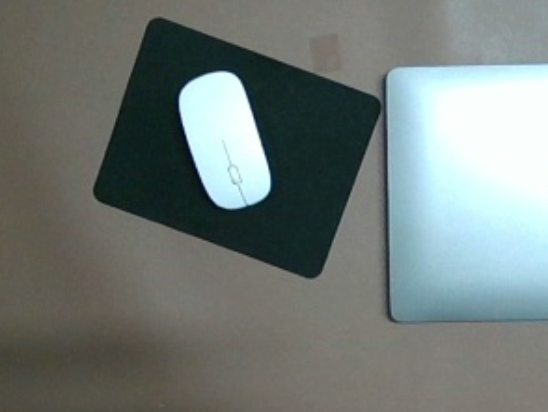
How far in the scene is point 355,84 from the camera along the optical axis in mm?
609

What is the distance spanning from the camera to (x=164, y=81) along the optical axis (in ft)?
2.062

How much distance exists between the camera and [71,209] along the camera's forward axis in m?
0.642

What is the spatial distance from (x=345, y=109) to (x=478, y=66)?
4.46 inches

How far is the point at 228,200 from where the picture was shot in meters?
0.608

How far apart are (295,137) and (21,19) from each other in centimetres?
25.0

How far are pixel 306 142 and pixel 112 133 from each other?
0.540 feet

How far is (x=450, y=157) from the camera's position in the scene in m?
0.593

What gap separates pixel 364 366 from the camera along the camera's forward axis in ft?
2.009

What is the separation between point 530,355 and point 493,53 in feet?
0.839

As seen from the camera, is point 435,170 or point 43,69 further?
point 43,69

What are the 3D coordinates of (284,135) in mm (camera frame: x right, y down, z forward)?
(10, -58, 617)

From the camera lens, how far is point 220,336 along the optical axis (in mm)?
628

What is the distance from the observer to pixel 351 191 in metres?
0.611

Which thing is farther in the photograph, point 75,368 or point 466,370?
point 75,368

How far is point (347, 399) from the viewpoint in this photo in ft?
2.017

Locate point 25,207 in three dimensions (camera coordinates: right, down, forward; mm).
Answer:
(-213, 3, 647)

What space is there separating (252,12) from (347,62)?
89 millimetres

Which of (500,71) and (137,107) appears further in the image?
(137,107)

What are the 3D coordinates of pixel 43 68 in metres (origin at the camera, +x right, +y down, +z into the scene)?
(-0.192, -0.114, 0.641)

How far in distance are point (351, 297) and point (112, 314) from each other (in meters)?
0.209
